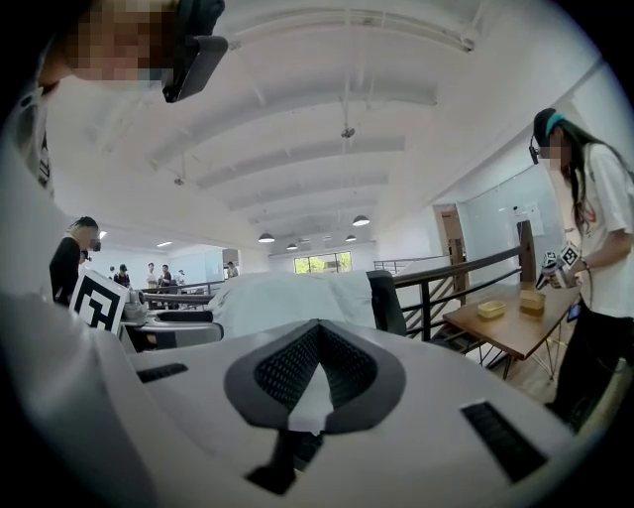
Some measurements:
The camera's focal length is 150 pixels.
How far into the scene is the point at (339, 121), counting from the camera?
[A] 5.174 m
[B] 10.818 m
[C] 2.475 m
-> [C]
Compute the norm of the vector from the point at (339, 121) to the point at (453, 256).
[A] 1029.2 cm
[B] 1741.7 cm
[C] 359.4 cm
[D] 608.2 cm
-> [C]
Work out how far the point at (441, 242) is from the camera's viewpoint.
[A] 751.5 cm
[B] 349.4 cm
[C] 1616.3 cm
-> [B]
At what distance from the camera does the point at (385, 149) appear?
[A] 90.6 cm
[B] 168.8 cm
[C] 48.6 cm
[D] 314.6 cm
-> [D]
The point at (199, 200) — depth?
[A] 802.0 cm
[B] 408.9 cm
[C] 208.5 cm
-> [B]
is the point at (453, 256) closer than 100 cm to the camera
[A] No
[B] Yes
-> [A]
